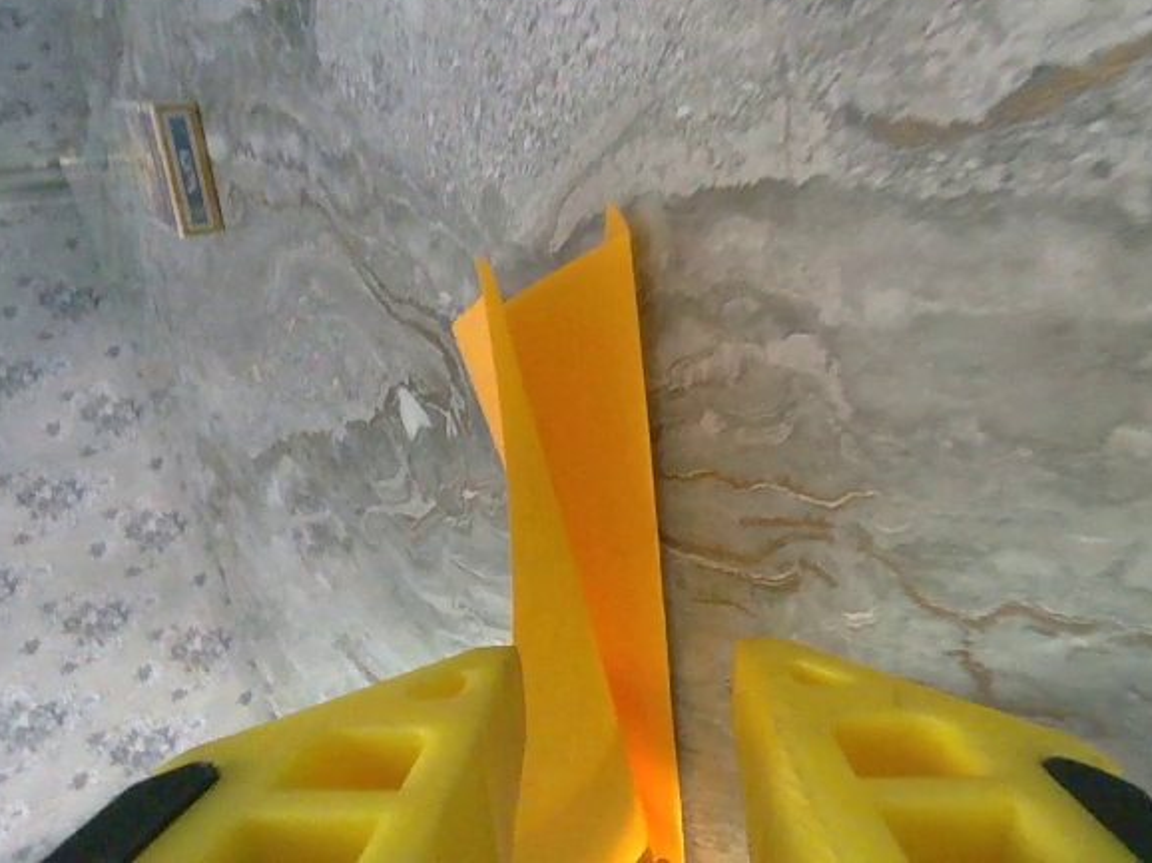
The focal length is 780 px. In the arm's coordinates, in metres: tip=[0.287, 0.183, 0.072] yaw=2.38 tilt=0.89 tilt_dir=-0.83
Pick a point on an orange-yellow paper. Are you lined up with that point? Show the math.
Orange-yellow paper: at (553, 359)
Spot straight below the gripper: (898, 515)
Offset right in the picture ≈ -0.074 m
Offset up in the picture ≈ 0.011 m
Picture right, in the arm's axes = (cos(yaw), sin(yaw)) = (cos(2.38), sin(2.38)) = (-0.724, 0.690)
Picture up, in the arm's axes = (-sin(yaw), cos(yaw)) = (-0.690, -0.724)
Move = offset right × picture right + offset up × picture up = -0.074 × (-0.724, 0.690) + 0.011 × (-0.690, -0.724) = (0.046, -0.059) m
New position = tip + move = (0.287, 0.183) + (0.046, -0.059) = (0.333, 0.124) m
Distance to move = √(0.046² + (-0.059)²) = 0.075 m
Lined up (within 0.02 m)? 0.075 ≥ 0.02, so no
